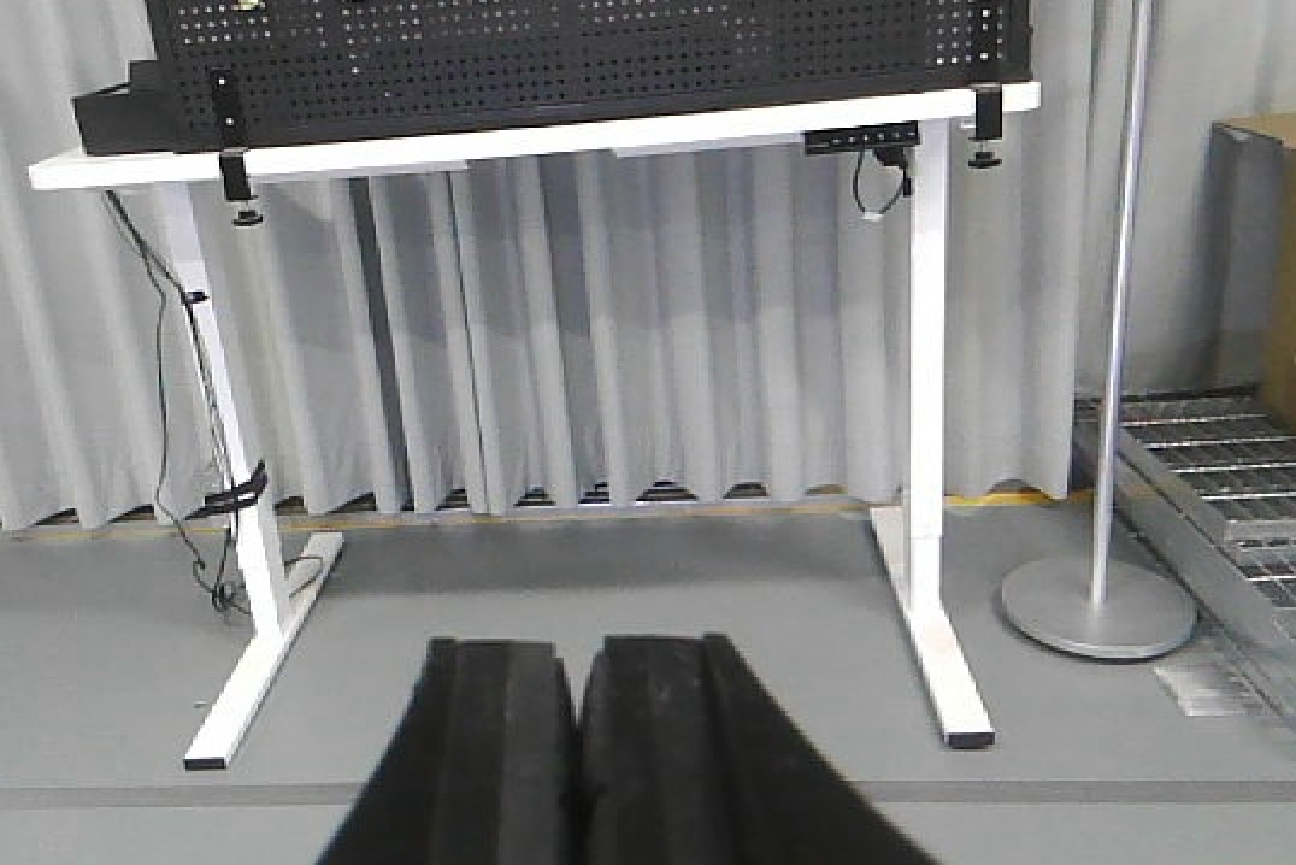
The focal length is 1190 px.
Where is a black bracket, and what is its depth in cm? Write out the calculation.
Location: (222, 83)
Edges: (219, 71), (246, 226)
Apparent span = √((246 − 219)² + (226 − 71)²) = 157 px
True span ≈ 17.7 cm
Depth = focal length × true span ÷ apparent span = 1190 × 17.7 ÷ 157 = 134.2 cm
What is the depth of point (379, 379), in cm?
223.3
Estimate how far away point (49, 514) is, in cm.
244.7
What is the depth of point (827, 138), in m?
1.343
